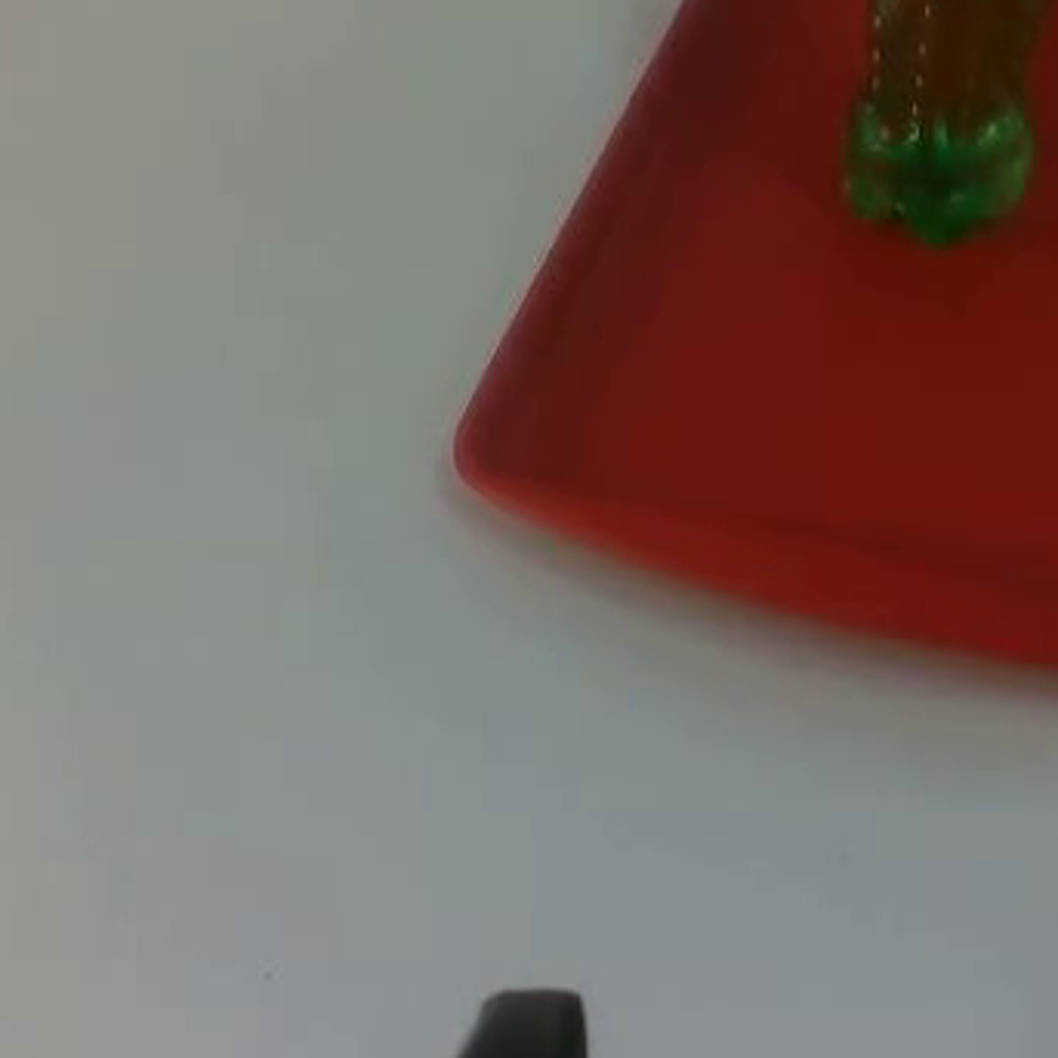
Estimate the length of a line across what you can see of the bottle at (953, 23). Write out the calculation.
Physical size ≈ 4.9 cm
Endpoints: (870, 10), (1034, 37)
Size in pixels = √((1034 − 870)² + (37 − 10)²) = 166 px
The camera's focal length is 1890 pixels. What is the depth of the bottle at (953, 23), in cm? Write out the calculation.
Distance = focal length × physical size / size in pixels = 1890 × 4.9 / 166 = 55.8 cm
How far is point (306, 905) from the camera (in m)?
0.46
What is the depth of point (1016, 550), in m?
0.52
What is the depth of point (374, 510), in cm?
53.7
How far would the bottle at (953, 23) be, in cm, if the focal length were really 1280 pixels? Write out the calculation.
Distance = focal length × physical size / size in pixels = 1280 × 4.9 / 166 = 37.8 cm
